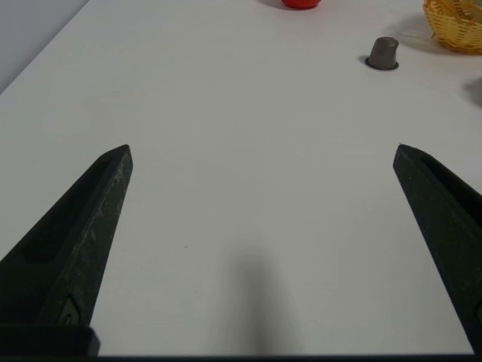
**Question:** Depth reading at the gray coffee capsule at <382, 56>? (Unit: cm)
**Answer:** 37.4

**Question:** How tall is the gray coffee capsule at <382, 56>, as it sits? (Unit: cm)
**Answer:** 2.5

